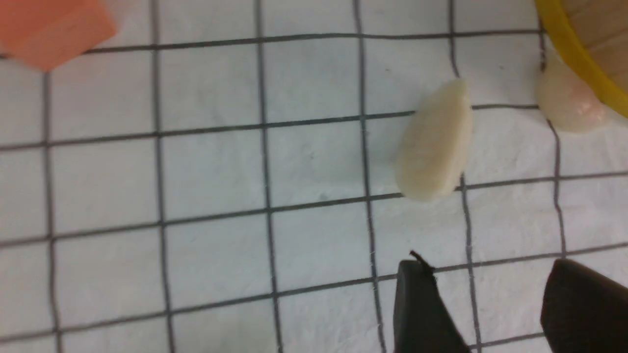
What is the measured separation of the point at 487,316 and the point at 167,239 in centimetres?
16.3

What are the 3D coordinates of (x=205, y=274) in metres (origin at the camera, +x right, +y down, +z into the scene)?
(-0.053, 0.044, 0.210)

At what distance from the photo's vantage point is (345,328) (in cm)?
21.6

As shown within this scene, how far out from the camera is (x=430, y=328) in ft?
0.268

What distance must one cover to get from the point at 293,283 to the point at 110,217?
0.091 metres

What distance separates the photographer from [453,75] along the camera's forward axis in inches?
9.05

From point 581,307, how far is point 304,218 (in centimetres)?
13.2

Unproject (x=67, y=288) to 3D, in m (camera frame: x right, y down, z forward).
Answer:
(-0.114, 0.048, 0.203)

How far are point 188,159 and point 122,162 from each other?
0.030 meters

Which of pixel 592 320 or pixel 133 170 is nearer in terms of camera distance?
pixel 592 320

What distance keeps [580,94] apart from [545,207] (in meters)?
0.059

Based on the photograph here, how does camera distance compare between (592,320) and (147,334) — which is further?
(147,334)

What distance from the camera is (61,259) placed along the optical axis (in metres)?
0.203

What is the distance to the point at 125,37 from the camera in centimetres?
21.2

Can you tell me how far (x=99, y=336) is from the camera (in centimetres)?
20.3

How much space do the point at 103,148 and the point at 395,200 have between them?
5.59 inches

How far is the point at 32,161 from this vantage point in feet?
0.670

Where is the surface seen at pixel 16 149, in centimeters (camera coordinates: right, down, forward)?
(-13.8, -1.5, 20.4)

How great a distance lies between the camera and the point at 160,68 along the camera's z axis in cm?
21.3

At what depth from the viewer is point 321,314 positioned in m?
0.215
